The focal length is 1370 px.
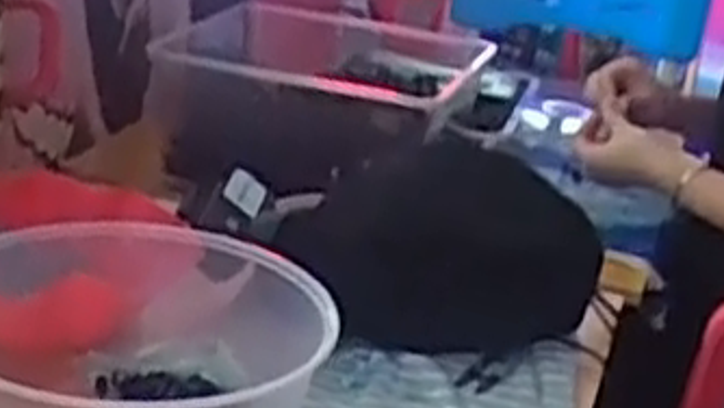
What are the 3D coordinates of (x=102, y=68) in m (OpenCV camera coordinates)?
(-0.283, -0.148, 1.489)

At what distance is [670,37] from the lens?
2.666 metres

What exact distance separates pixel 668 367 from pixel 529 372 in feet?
1.655

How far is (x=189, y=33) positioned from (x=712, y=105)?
1.998 feet

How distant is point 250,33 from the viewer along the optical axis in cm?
166.2

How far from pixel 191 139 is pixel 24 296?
0.652 metres

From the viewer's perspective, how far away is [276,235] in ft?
3.361

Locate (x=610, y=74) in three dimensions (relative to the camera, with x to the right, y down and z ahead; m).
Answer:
(0.275, -0.143, 1.574)

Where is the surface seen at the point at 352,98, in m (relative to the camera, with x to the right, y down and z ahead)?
(-0.010, -0.098, 1.299)

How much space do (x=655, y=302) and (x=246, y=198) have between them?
52.9 cm

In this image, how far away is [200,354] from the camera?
0.873 metres

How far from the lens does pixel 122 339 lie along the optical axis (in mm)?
876

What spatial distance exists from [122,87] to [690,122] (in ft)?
2.071

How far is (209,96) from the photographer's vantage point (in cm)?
143.7

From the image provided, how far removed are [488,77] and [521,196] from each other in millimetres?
886

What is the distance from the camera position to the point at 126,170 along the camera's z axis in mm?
1525

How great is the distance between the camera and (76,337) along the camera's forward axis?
2.864ft

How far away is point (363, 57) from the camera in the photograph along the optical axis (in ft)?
6.464
